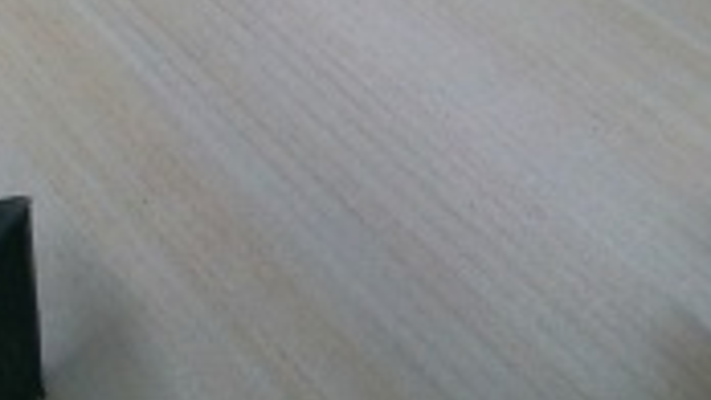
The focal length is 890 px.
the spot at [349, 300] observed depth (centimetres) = 10.7
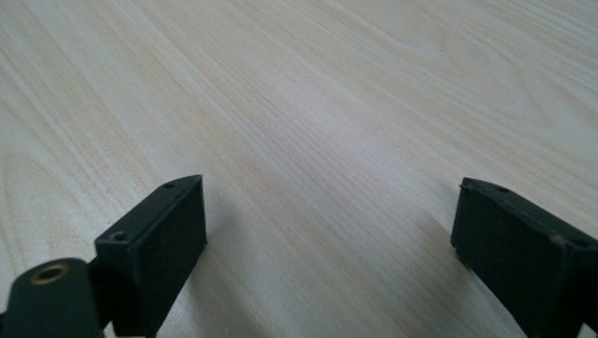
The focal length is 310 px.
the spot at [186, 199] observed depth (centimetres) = 7.6
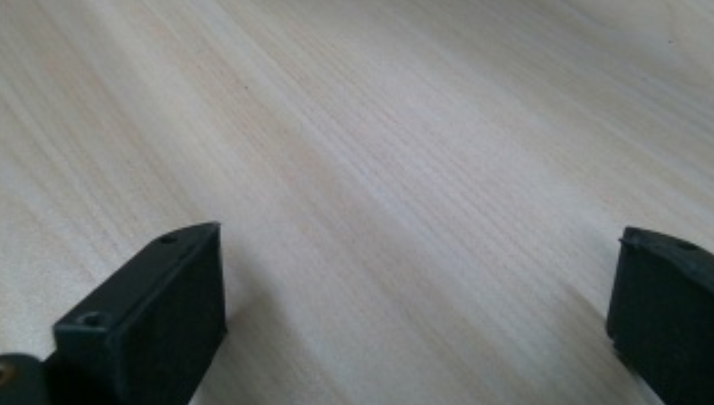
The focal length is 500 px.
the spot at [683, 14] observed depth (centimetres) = 14.7
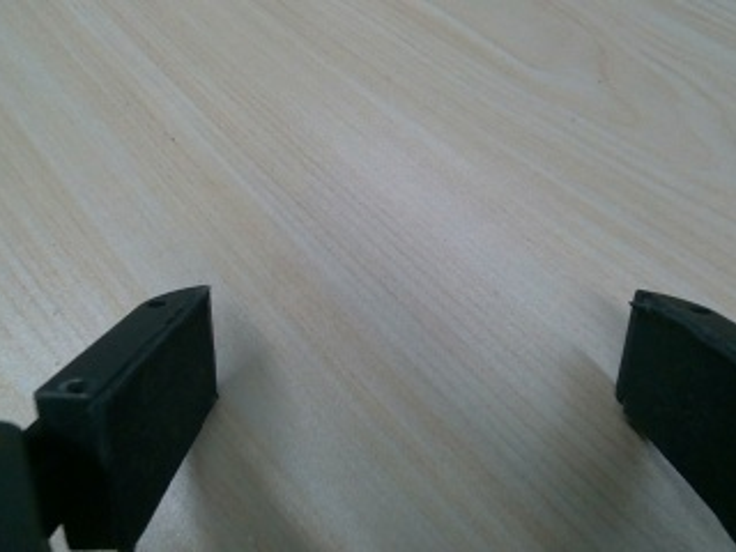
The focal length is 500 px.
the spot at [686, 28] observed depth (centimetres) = 15.6
